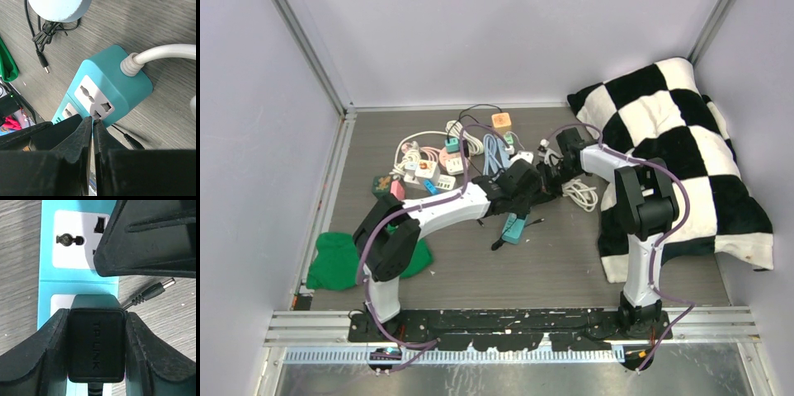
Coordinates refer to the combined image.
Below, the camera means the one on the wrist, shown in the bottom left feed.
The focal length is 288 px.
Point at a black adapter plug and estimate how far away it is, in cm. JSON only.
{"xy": [96, 351], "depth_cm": 12.8}
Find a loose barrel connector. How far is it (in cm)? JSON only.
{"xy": [154, 292], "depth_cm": 21.7}
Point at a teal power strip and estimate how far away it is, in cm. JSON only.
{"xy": [74, 285], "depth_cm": 17.4}
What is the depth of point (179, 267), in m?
0.128
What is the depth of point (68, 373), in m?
0.130
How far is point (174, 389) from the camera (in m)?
0.045
